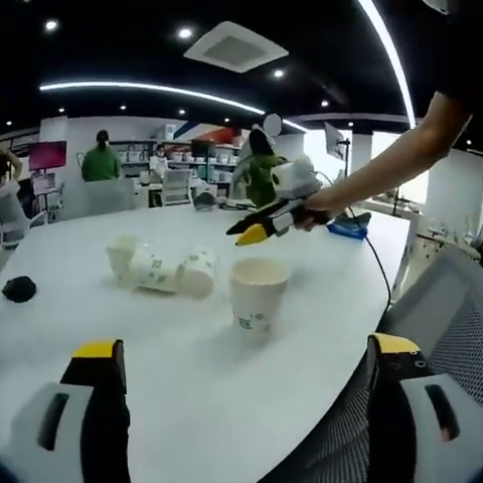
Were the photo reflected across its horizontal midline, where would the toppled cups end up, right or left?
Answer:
Left.
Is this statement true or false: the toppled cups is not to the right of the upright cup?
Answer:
True.
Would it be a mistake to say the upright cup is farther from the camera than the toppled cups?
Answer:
Yes.
